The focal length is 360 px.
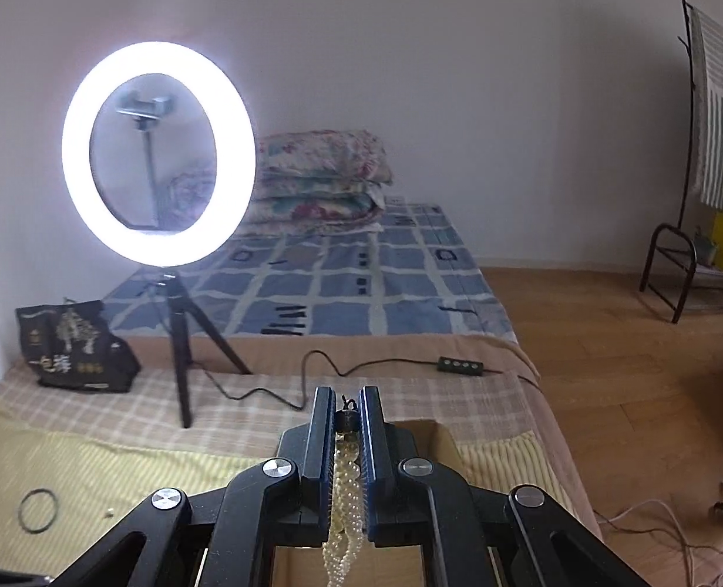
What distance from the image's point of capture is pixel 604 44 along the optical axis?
1.09 metres

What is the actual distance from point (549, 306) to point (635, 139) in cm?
101.2

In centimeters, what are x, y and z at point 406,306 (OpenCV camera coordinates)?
(9.0, 2.6, 72.9)

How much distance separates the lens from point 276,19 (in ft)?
3.83

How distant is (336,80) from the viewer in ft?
4.30

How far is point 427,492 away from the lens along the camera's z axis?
0.07m

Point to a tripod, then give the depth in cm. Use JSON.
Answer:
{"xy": [180, 334], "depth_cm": 42.4}

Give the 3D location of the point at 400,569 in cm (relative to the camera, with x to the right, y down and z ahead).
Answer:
(3.8, 24.5, 25.2)

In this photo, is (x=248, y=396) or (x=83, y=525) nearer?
(x=83, y=525)

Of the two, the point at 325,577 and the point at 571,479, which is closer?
the point at 325,577

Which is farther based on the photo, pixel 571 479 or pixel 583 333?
pixel 583 333

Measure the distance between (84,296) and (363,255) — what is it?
2.555ft

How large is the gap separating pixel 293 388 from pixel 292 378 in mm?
23

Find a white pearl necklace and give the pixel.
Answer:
[343, 513]

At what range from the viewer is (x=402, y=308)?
28.51 inches

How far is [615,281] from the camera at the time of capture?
5.043 ft

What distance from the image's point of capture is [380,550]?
10.68 inches

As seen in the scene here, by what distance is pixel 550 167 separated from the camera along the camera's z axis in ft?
4.71

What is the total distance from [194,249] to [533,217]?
158.9 centimetres
